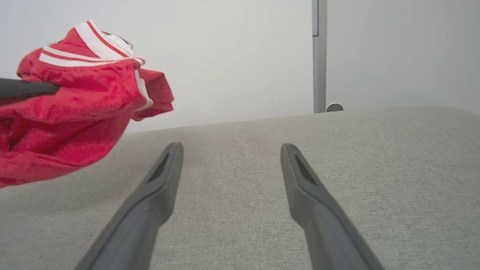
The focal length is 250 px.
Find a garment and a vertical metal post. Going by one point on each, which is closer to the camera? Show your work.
Garment: pixel (53, 128), depth: about 21.5 cm
Vertical metal post: pixel (319, 27), depth: about 55.6 cm
Comparison: 21.5 < 55.6
Closer: garment
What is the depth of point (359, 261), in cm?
6.0
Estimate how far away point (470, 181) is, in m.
0.239
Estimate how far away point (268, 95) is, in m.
0.617
